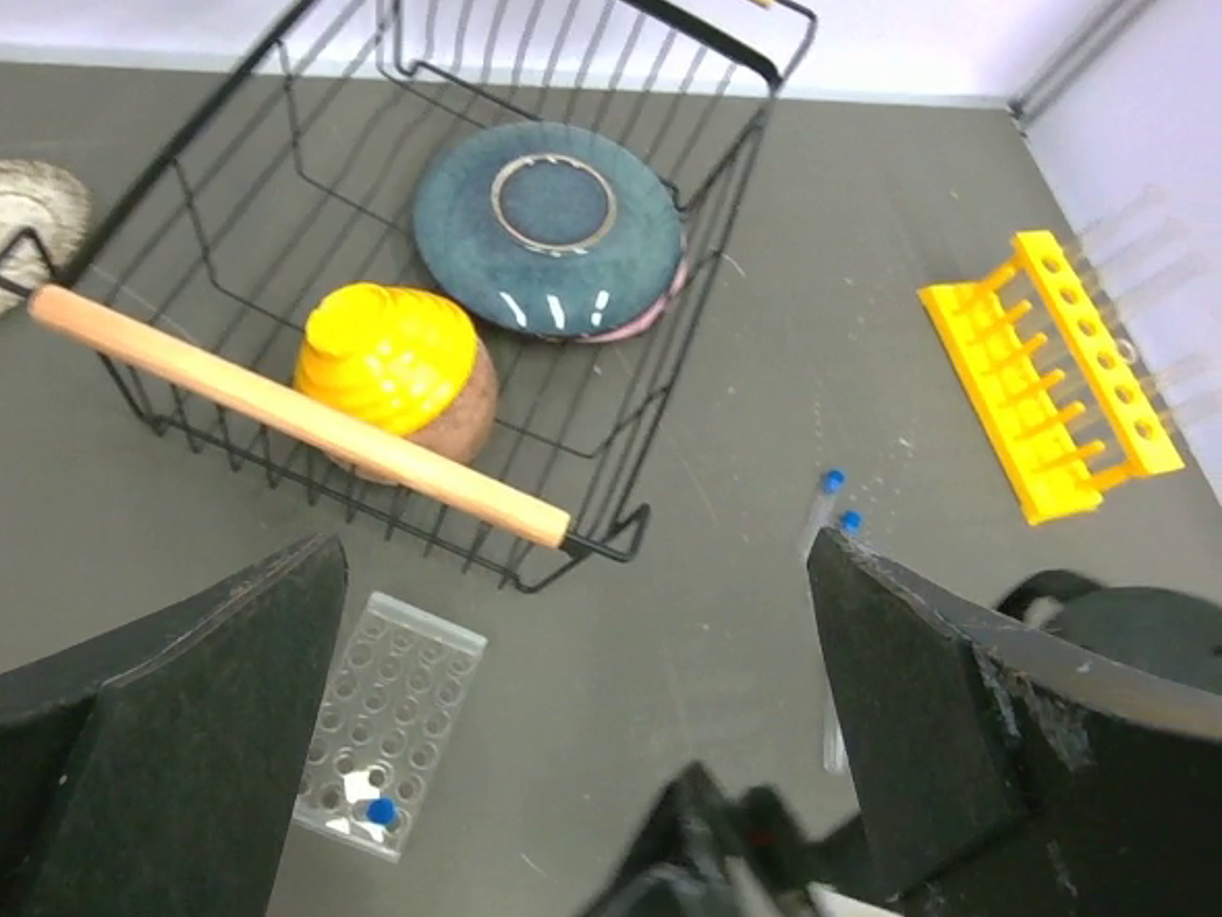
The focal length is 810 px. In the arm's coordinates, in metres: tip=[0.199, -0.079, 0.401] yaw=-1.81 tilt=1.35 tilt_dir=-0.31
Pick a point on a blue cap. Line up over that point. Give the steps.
Blue cap: at (380, 810)
Spot straight below the gripper: (409, 758)
Error right in the picture ≈ -0.014 m
Error up in the picture ≈ -0.029 m
Picture right, in the arm's axes = (cos(yaw), sin(yaw)) = (cos(-1.81), sin(-1.81)) = (-0.237, -0.972)
Picture up, in the arm's axes = (-sin(yaw), cos(yaw)) = (0.972, -0.237)
Move = error right · picture right + error up · picture up = -0.014 · (-0.237, -0.972) + (-0.029) · (0.972, -0.237) = (-0.025, 0.020) m
New position = tip + move = (0.199, -0.079) + (-0.025, 0.020) = (0.174, -0.059) m
Length of the move = √((-0.025)² + 0.020²) = 0.032 m
Already lined up (within 0.02 m)? 0.032 ≥ 0.02, so no
